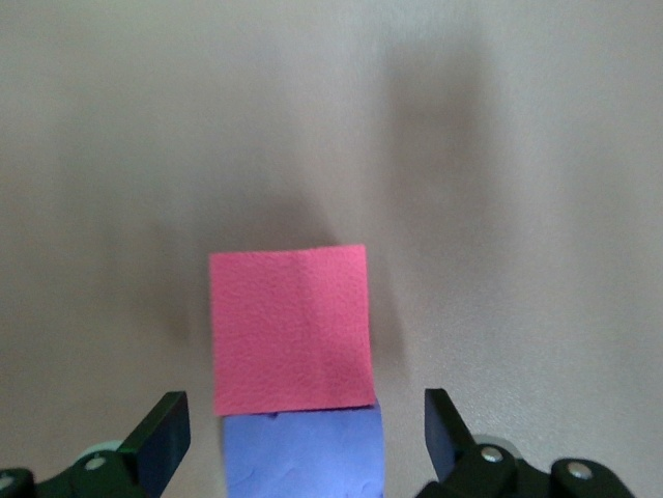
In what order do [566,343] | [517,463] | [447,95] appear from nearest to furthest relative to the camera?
[517,463]
[566,343]
[447,95]

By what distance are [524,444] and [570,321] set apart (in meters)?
0.065

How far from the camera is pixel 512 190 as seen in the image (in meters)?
0.212

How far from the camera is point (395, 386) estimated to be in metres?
0.201

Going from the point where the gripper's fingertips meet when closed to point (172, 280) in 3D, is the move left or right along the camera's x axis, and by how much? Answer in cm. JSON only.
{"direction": "left", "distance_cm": 7.4}

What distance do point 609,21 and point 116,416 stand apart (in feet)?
1.123

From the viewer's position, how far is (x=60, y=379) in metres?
0.211

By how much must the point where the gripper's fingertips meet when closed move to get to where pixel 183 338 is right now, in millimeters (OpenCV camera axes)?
(-66, -15, 40)

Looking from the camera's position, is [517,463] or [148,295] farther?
[148,295]

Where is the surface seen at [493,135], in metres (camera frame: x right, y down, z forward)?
(0.087, -0.063, 0.217)

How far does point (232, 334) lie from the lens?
145mm

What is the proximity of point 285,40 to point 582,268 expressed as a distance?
0.206m

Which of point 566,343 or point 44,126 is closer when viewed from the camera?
point 566,343

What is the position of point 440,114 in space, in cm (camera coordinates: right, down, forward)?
(5.9, -7.5, 22.0)

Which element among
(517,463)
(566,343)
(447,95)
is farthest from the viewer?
(447,95)

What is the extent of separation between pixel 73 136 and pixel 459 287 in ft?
0.749

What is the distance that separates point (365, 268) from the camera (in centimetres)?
15.0

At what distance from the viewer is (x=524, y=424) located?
0.196 m

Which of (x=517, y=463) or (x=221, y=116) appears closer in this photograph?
(x=517, y=463)

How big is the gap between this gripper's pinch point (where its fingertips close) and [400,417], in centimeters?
6.0

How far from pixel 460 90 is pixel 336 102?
69 mm

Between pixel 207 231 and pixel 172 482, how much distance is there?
4.99 inches

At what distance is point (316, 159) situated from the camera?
0.219m

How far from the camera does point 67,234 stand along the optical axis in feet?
0.731

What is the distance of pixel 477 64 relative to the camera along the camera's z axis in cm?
22.3

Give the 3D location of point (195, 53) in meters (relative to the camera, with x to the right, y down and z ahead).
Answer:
(-0.080, -0.113, 0.229)

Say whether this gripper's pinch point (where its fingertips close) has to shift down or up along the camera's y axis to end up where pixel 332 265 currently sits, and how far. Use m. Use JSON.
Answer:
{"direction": "up", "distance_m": 0.054}
